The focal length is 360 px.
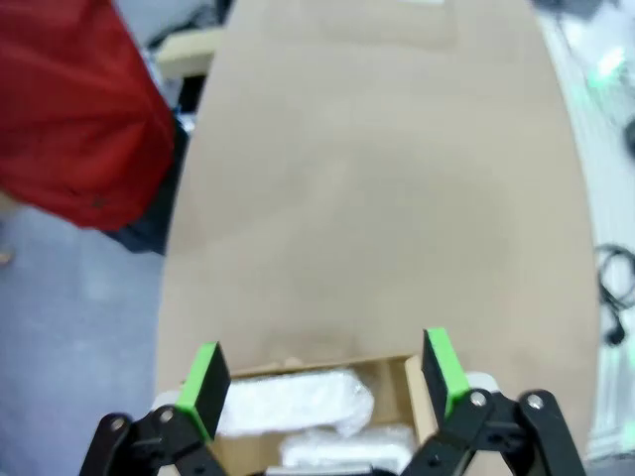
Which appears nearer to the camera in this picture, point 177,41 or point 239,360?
point 239,360

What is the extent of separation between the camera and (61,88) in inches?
14.81

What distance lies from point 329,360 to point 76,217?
1.705 ft

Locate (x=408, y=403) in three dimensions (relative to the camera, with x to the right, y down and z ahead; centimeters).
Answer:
(10.4, 18.8, 38.9)

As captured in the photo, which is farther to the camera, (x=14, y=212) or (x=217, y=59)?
(x=14, y=212)

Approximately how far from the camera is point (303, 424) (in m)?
0.32

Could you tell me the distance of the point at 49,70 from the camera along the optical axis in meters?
0.34

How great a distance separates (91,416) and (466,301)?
169.8 cm

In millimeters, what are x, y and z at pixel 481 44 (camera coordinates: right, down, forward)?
(279, -344, 511)

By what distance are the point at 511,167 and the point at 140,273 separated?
147.7 cm

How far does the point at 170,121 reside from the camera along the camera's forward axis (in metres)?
0.66

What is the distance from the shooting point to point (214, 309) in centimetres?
43.6

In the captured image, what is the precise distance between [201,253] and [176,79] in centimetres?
146.0

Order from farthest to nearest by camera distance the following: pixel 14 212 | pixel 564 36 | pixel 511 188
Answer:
pixel 14 212 → pixel 564 36 → pixel 511 188

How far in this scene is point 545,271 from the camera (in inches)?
16.19

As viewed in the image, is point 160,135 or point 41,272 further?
point 41,272

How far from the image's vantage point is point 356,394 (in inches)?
12.67

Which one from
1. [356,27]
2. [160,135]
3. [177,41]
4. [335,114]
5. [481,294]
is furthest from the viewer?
[177,41]

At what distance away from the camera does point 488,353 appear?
39.4 cm

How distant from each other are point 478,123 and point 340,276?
30.0 centimetres

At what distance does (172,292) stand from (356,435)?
0.954 ft

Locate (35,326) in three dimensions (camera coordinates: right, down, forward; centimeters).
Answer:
(-150.0, 43.6, 144.0)

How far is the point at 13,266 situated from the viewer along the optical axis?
1.54 metres
